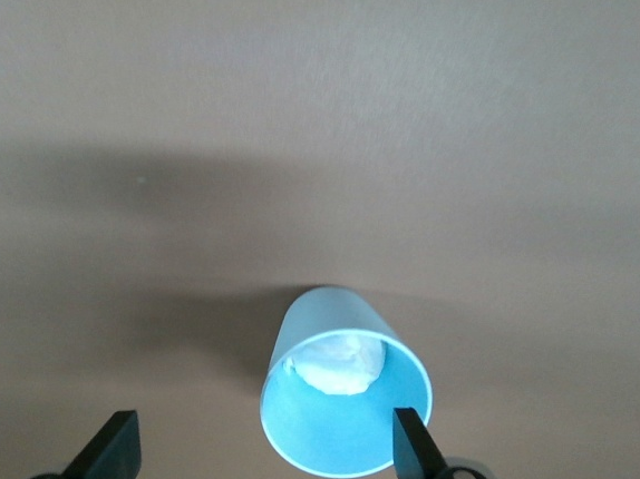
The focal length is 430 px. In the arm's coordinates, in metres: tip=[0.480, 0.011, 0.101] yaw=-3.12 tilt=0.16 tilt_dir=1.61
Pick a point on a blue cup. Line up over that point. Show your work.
Blue cup: at (336, 437)
Where the gripper would land: (270, 378)
Gap right in the picture ≈ 0.031 m
Gap up in the picture ≈ -0.047 m
Picture right, in the arm's axes = (cos(yaw), sin(yaw)) = (cos(-3.12), sin(-3.12)) = (-1.000, -0.022)
Picture up, in the arm's axes = (-sin(yaw), cos(yaw)) = (0.022, -1.000)
Move = gap right · picture right + gap up · picture up = 0.031 · (-1.000, -0.022) + (-0.047) · (0.022, -1.000) = (-0.032, 0.046) m
Goal = tip + move = (0.480, 0.011) + (-0.032, 0.046) = (0.448, 0.057) m
Length of the move = √((-0.032)² + 0.046²) = 0.056 m
Lined up already (within 0.02 m)? 0.056 ≥ 0.02, so no
